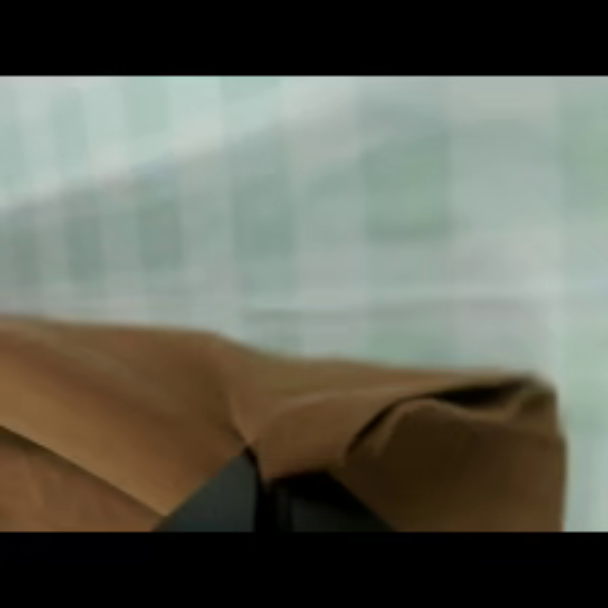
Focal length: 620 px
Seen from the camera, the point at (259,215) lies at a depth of 30.8 centimetres.
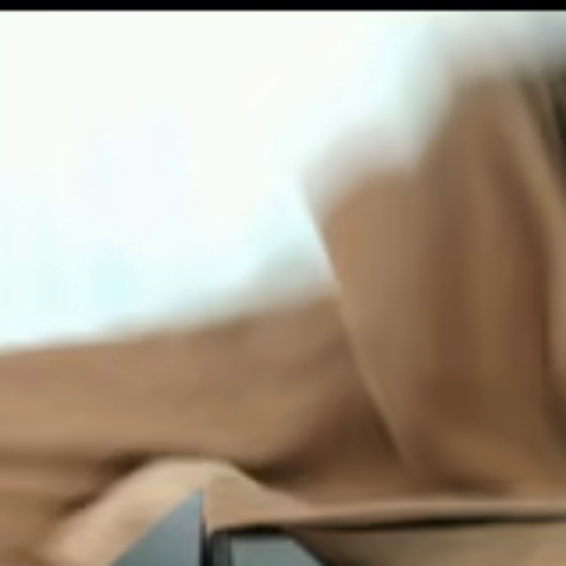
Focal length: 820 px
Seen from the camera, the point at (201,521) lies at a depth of 16.8 centimetres.
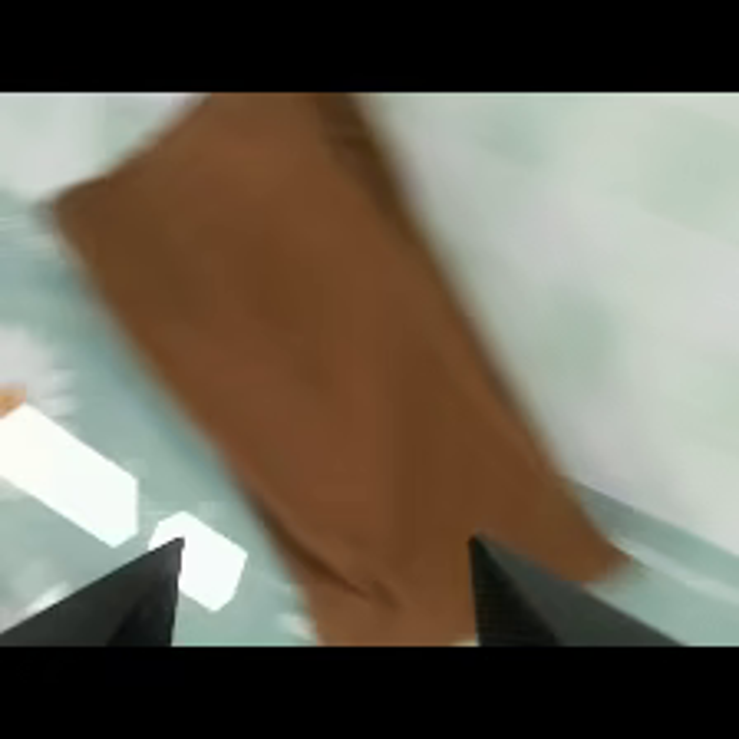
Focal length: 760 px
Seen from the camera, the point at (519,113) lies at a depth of 34.0 centimetres.
